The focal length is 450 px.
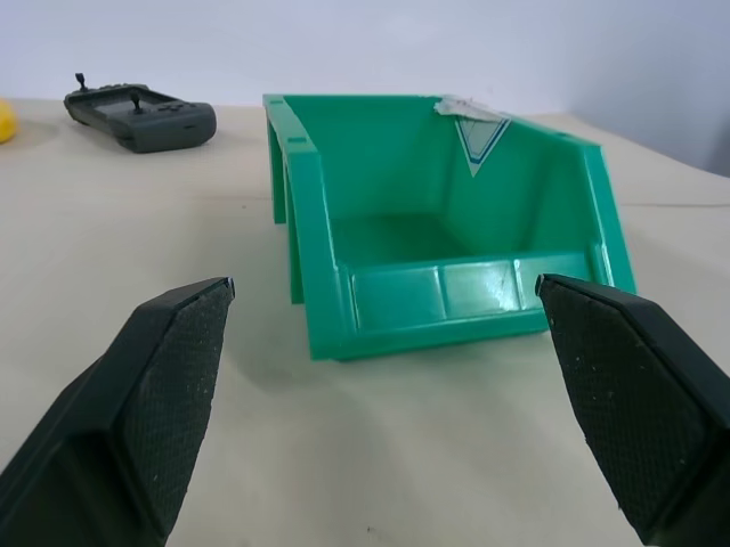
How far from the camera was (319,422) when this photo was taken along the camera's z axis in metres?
0.157

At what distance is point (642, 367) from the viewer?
0.066m

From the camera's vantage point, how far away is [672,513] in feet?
0.201

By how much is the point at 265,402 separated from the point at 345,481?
0.044 m

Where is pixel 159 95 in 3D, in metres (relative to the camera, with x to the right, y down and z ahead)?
(-0.227, -0.201, 0.505)

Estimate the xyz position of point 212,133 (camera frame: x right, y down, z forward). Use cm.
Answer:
(-15.1, -14.2, 46.0)

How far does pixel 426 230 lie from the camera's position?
295mm

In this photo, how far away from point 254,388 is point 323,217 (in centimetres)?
7.1

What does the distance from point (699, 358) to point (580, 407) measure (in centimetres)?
2.6

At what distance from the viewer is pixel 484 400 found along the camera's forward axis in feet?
0.543

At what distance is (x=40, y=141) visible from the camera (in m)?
0.465

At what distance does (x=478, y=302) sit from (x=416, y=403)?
0.044 m

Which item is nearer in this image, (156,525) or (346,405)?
(156,525)

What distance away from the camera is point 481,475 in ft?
0.445

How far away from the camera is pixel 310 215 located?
0.501 feet

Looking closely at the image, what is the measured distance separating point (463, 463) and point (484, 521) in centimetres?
2.1

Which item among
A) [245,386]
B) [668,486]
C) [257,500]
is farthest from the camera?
[245,386]

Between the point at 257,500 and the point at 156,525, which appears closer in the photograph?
the point at 156,525

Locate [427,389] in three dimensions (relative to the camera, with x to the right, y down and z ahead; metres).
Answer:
(0.026, 0.045, 0.172)

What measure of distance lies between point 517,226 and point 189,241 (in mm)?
199

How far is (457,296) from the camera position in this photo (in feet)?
0.523

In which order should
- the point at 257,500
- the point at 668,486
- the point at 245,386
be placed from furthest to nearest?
the point at 245,386 > the point at 257,500 > the point at 668,486

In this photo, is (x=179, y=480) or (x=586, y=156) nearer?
(x=179, y=480)
